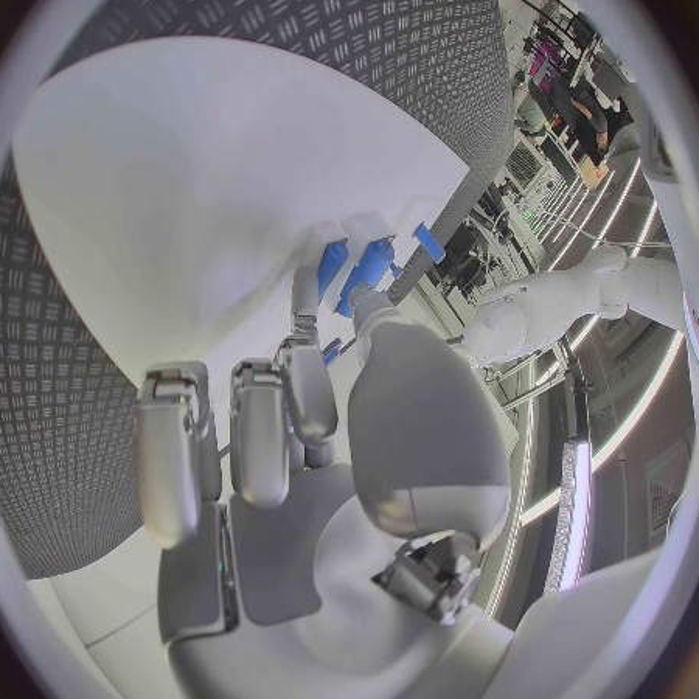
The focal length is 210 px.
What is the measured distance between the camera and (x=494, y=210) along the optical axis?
0.58m

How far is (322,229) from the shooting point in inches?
4.47

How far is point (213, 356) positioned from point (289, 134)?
113mm

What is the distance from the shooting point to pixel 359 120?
0.08 meters

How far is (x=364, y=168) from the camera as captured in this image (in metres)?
0.10

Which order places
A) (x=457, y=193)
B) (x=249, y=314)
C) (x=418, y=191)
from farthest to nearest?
(x=457, y=193), (x=418, y=191), (x=249, y=314)

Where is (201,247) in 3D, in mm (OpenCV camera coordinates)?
(-58, -32, 65)

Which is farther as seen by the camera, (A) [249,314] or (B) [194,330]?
(A) [249,314]

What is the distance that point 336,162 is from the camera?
8.7 cm

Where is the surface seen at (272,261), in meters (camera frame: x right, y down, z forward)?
(-0.042, -0.039, 0.106)

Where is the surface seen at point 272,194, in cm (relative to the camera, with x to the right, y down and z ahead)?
(-3.2, -5.3, 7.6)

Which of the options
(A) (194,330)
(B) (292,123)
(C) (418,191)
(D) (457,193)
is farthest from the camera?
(D) (457,193)

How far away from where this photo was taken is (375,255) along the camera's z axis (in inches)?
5.48

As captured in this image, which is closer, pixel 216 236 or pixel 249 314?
pixel 216 236

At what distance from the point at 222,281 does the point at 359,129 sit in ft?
0.30

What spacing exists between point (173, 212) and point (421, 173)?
0.613 feet

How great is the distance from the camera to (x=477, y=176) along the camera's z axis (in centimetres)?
31.5

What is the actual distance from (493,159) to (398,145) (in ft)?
1.32

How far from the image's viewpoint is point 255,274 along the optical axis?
102 millimetres

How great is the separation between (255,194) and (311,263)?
0.06m

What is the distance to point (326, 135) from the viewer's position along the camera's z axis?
0.07 meters

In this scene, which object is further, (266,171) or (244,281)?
(244,281)

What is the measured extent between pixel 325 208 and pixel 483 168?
0.41m
